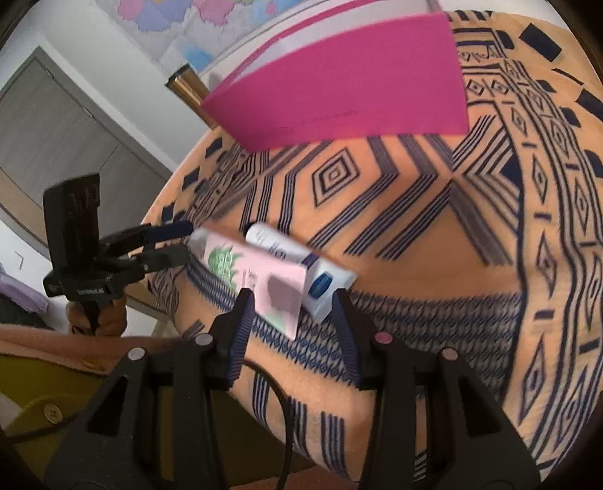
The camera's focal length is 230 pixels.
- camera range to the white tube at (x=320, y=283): 14 centimetres
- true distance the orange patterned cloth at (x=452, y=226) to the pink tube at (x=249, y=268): 14 centimetres
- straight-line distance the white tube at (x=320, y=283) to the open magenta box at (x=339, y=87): 15 centimetres
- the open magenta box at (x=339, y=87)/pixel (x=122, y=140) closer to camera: The open magenta box at (x=339, y=87)
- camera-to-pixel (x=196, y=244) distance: 22 centimetres
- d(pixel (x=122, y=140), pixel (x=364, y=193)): 146 centimetres
